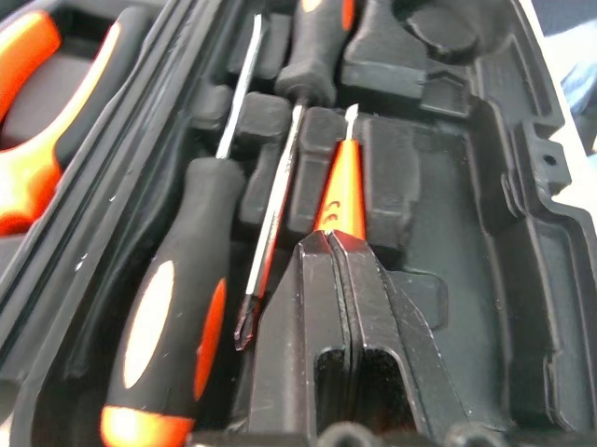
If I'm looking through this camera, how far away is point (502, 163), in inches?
5.3
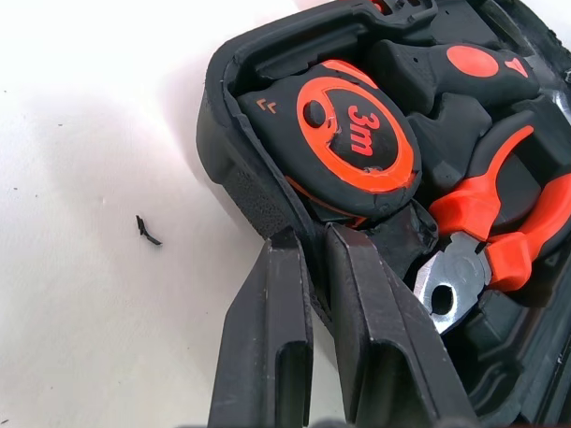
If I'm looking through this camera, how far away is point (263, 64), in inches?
4.7
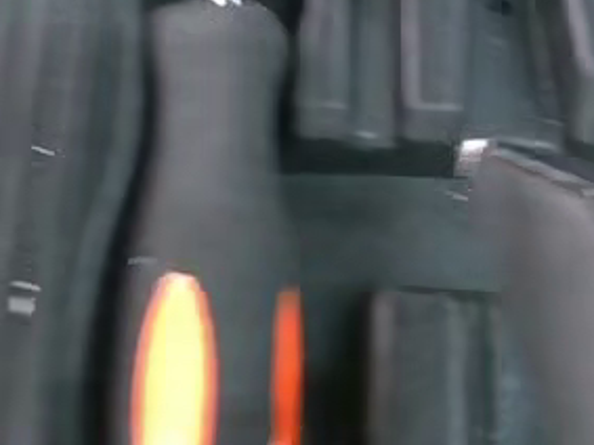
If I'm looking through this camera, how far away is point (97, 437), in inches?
4.3
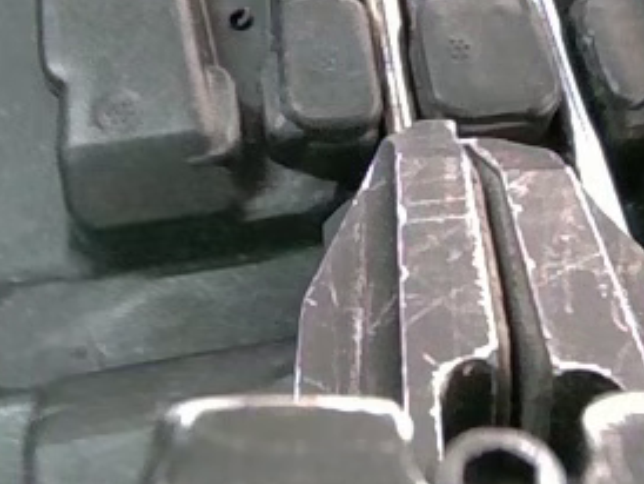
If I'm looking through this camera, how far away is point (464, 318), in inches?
2.5
